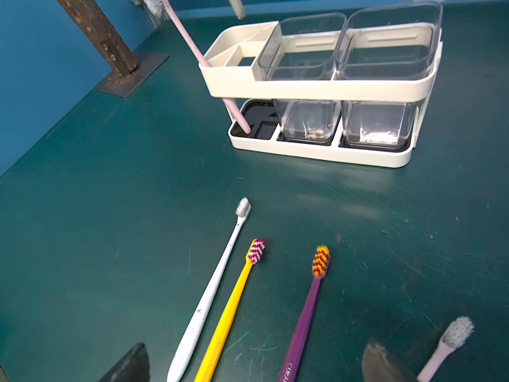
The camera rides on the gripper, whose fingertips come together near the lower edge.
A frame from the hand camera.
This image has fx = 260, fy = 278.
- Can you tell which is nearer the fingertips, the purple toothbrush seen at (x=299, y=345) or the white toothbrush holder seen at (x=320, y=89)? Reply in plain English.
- Closest is the purple toothbrush.
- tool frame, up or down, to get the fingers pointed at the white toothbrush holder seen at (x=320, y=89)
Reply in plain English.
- For pointing at the white toothbrush holder seen at (x=320, y=89), the required vertical shift in gripper coordinates is up.
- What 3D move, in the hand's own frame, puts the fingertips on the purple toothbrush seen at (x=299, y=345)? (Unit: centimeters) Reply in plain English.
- The TCP reaches the purple toothbrush seen at (x=299, y=345) after a tool-frame translation of 4.0 cm to the right, 10.1 cm down and 8.5 cm forward.
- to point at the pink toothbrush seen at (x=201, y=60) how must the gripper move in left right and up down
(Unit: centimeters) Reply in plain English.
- Move the gripper 5.5 cm to the left and 10.3 cm up.
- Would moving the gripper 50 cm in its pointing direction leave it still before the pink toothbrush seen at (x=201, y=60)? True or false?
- False.
